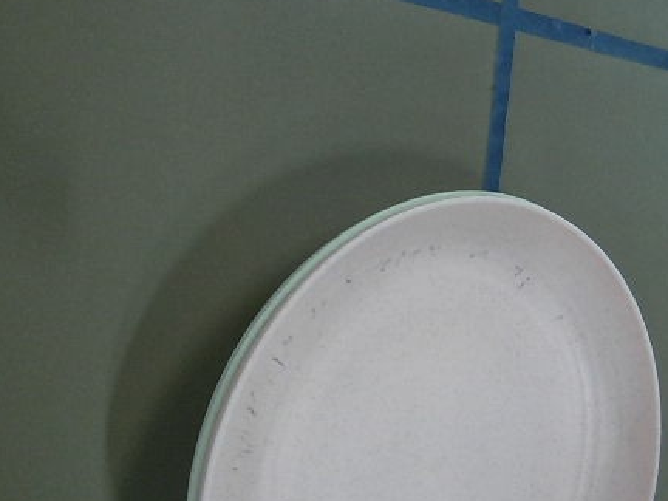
### How far are pixel column 402, row 373 and pixel column 6, row 452 from each other? Answer in meters.
0.147 meters.

### How far are pixel column 19, row 342 and pixel column 419, row 271 from each other? Answer in meters.
0.148 meters.

### How far are pixel column 645, row 455 and pixel column 340, row 370 from each other? Answer in meters.
0.175 meters.

### i need the depth for pixel column 645, row 455
Answer in meters.
0.353 meters.

### Does pixel column 19, row 342 or pixel column 419, row 271 sit farther from the camera?
Pixel column 419, row 271.

### please estimate depth for pixel column 30, row 254
Answer in meters.
0.232 meters.

